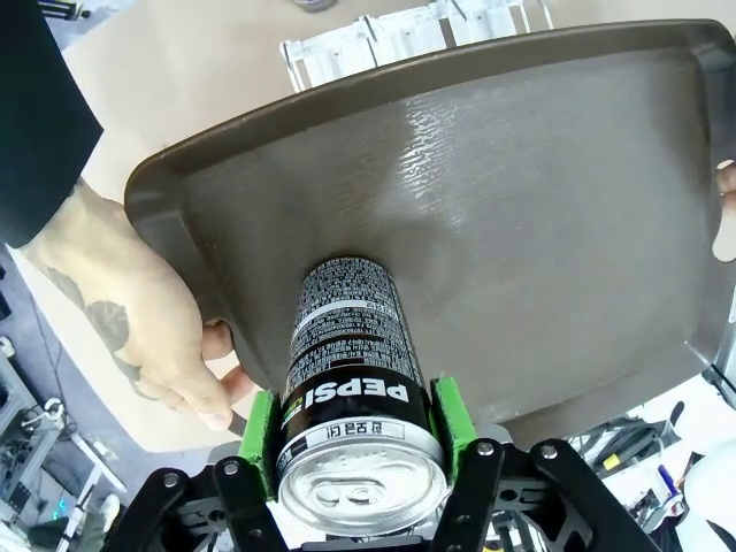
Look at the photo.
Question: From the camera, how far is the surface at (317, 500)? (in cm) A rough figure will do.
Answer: About 11 centimetres

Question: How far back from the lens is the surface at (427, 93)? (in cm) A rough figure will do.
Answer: About 18 centimetres

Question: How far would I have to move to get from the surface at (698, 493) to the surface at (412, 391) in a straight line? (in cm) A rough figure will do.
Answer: About 70 centimetres

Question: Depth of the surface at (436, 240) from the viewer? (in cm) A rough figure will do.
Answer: About 22 centimetres

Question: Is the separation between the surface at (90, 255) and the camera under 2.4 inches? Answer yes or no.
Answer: No

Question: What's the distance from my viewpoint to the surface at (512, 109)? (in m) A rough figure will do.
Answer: About 0.19 metres

